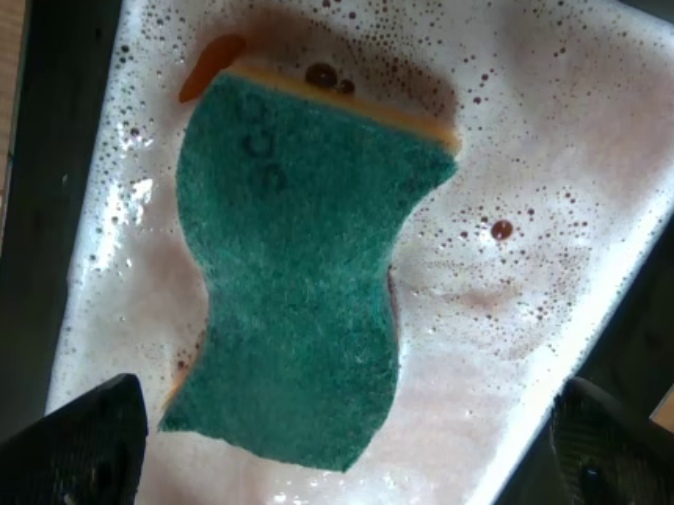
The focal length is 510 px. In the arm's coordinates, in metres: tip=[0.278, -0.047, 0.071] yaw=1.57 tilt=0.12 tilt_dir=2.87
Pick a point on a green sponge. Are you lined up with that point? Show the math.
Green sponge: pixel (303, 176)
Going straight down, the gripper lands at: (339, 278)
Error right in the picture: about -0.010 m
Error up in the picture: about 0.030 m
Picture right, in the arm's axes = (cos(yaw), sin(yaw)) = (cos(1.57), sin(1.57)) = (0.001, 1.000)
Picture up, in the arm's axes = (-sin(yaw), cos(yaw)) = (-1.000, 0.001)
Move = error right * picture right + error up * picture up = -0.010 * (0.001, 1.000) + 0.030 * (-1.000, 0.001) = (-0.030, -0.010) m
Target = tip + move = (0.278, -0.047) + (-0.030, -0.010) = (0.248, -0.057) m
Distance to move = sqrt((-0.030)^2 + (-0.010)^2) = 0.032 m
Lined up (within 0.02 m)? 0.032 >= 0.02, so no
